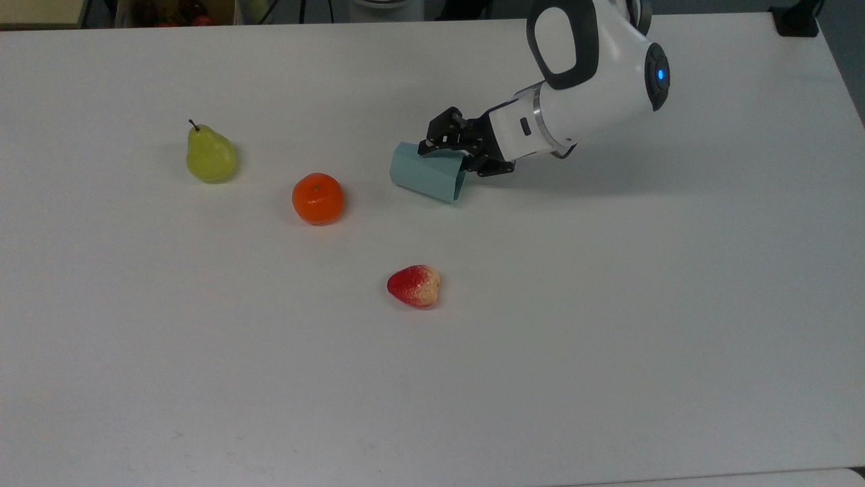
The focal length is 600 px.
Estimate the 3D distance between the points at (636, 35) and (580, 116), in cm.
10.2
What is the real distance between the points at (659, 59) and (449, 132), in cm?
29.7
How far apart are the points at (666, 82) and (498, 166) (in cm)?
27.7
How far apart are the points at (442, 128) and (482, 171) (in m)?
0.114
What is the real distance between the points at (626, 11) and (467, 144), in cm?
25.6
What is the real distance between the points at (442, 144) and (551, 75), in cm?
20.7
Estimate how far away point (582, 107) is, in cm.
68.4
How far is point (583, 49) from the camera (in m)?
0.654
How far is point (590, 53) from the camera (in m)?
0.655
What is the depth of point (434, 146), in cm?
85.7
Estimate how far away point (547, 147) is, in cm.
73.5
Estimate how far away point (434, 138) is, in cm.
83.8
